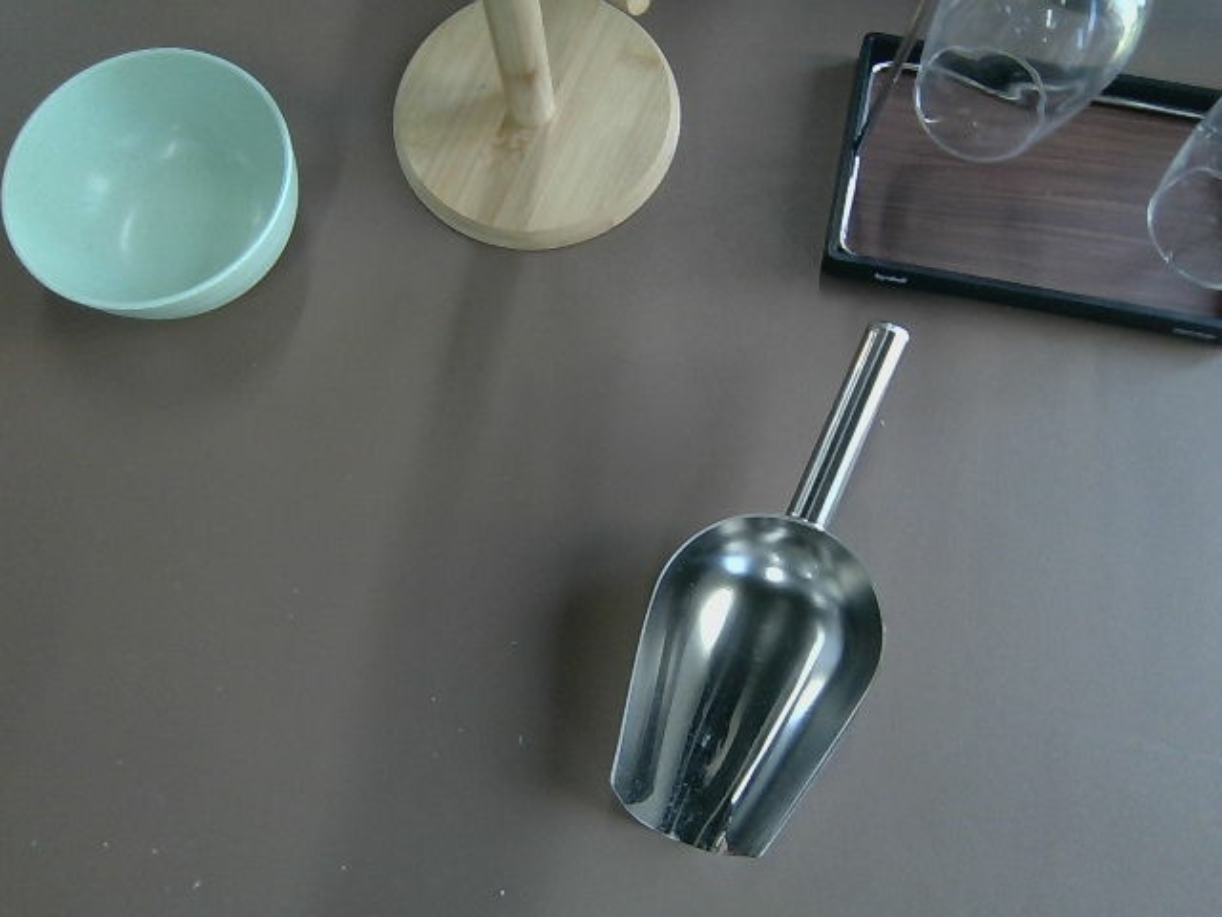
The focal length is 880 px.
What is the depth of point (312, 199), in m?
0.459
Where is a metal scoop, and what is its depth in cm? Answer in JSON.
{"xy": [760, 639], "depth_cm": 37.9}
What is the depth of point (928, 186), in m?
0.447
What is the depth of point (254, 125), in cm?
42.3
